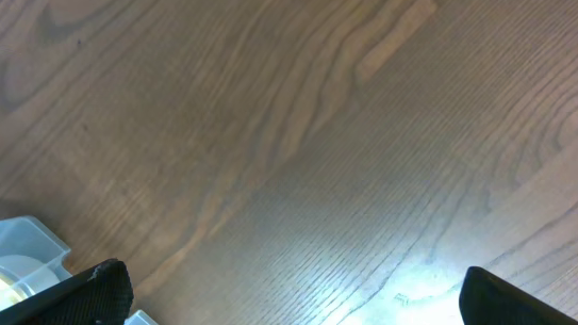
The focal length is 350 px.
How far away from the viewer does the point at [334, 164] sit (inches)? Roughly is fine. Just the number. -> 14
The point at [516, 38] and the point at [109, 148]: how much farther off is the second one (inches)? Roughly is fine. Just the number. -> 2
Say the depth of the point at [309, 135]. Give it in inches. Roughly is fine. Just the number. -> 14
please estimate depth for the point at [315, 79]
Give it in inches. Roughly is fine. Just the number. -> 13
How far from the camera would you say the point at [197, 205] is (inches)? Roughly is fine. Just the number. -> 14
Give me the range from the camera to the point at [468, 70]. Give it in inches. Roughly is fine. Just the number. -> 13
